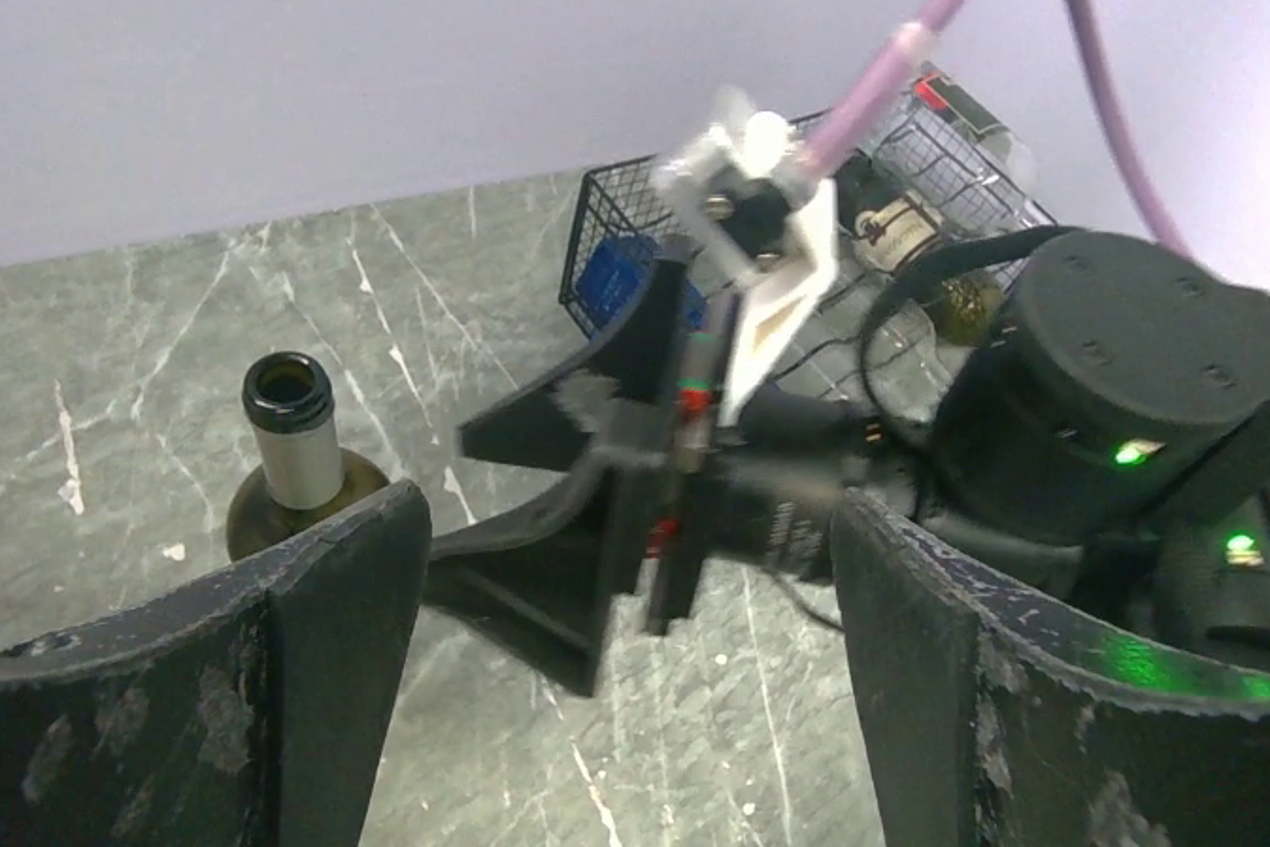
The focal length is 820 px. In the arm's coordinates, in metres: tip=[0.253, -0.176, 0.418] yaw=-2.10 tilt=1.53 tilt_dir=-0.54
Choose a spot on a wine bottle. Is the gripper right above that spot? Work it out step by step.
Wine bottle: at (312, 478)
Spot straight below the gripper: (467, 837)
Error right in the picture ≈ -0.089 m
Error up in the picture ≈ 0.085 m
Picture right, in the arm's axes = (cos(yaw), sin(yaw)) = (cos(-2.10), sin(-2.10)) = (-0.505, -0.863)
Picture up, in the arm's axes = (-sin(yaw), cos(yaw)) = (0.863, -0.505)
Move = error right · picture right + error up · picture up = -0.089 · (-0.505, -0.863) + 0.085 · (0.863, -0.505) = (0.118, 0.034) m
Goal = tip + move = (0.253, -0.176) + (0.118, 0.034) = (0.371, -0.142) m
Length of the move = √(0.118² + 0.034²) = 0.123 m
Lined up (within 0.02 m)? 0.123 ≥ 0.02, so no
